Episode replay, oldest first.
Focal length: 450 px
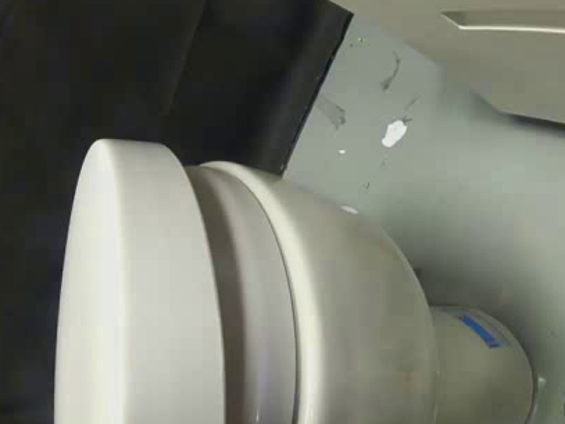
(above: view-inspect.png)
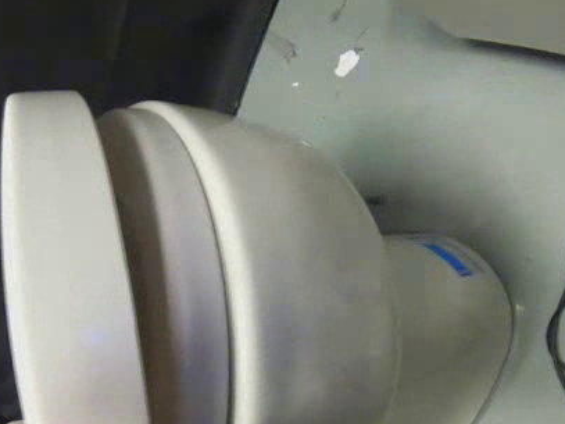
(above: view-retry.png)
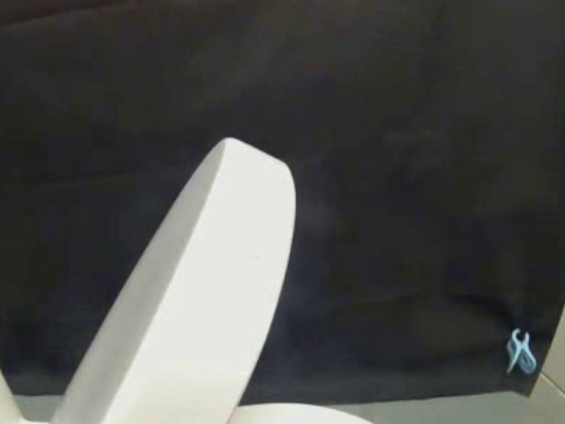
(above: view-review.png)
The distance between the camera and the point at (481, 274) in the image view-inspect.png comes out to 16 in.
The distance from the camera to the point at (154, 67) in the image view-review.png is 33 in.
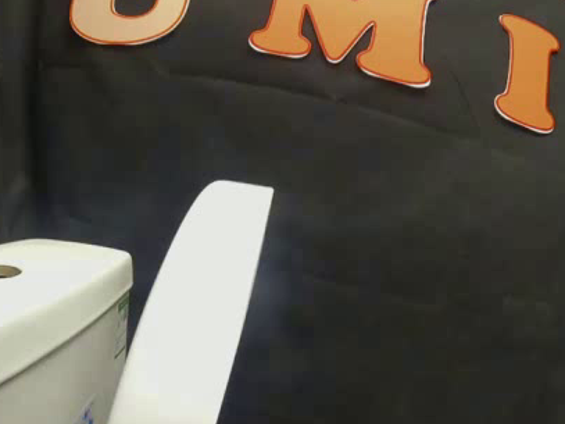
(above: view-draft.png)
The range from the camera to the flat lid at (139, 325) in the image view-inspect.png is 5 in.
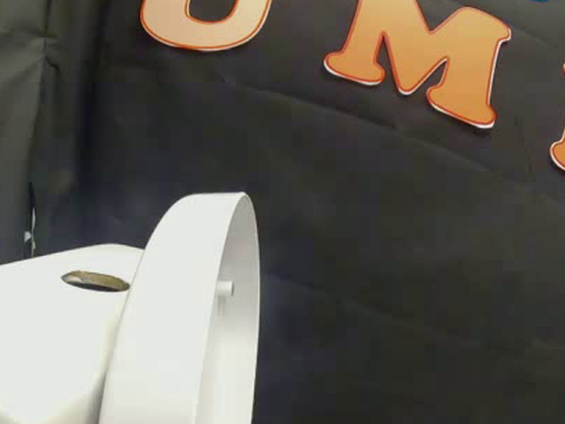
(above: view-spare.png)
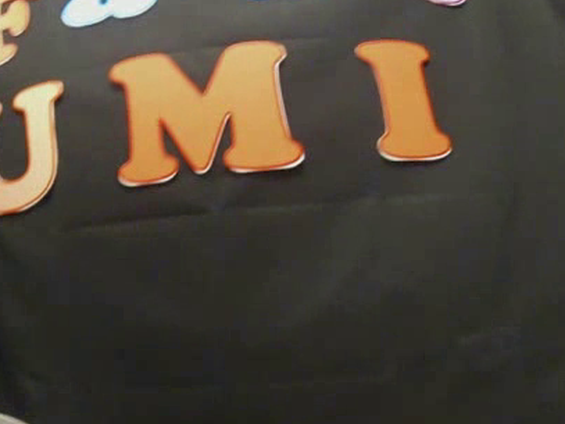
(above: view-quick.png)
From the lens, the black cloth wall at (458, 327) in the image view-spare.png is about 35 in away.
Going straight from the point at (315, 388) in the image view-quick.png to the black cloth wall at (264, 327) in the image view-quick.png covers 7 in.
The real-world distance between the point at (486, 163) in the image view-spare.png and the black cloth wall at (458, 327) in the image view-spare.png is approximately 16 in.
